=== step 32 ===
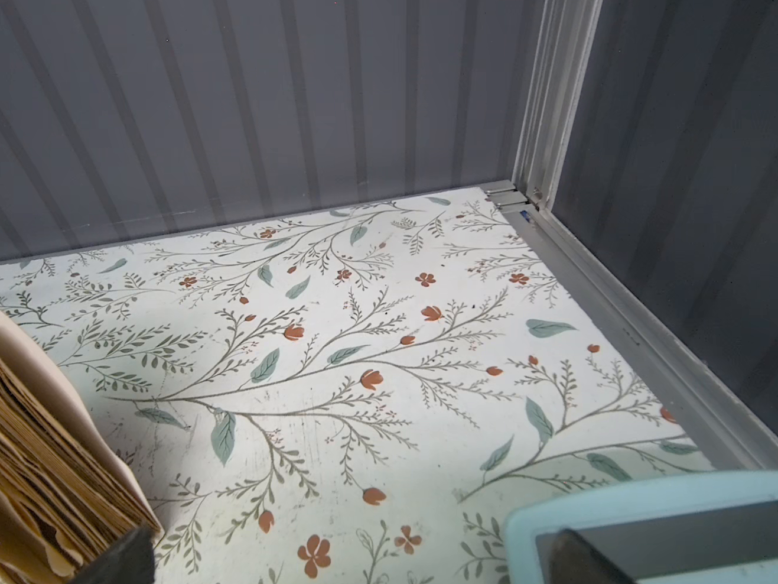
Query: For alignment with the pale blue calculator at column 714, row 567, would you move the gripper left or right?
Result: Right
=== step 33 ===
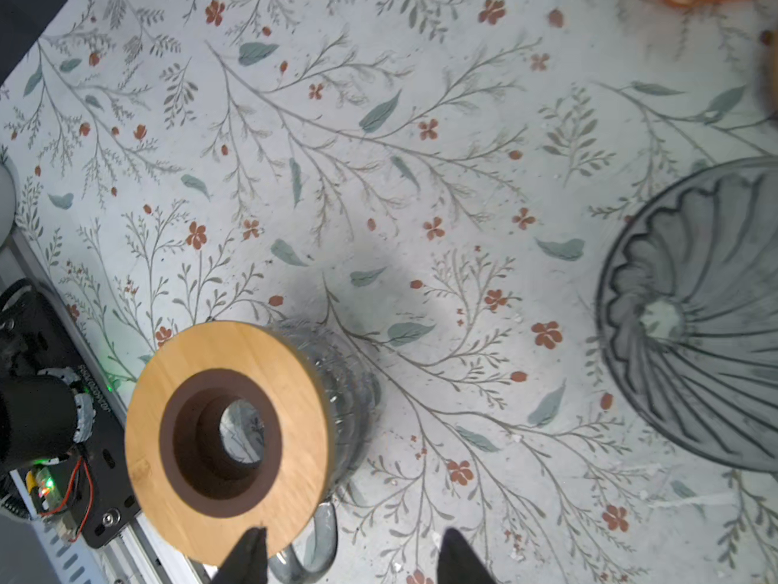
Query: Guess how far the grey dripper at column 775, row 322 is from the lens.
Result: Roughly 21.3 cm
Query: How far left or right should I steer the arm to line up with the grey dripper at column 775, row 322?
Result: Right by 23.0 cm
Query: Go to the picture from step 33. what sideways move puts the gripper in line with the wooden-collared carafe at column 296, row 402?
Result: Left by 2.2 cm
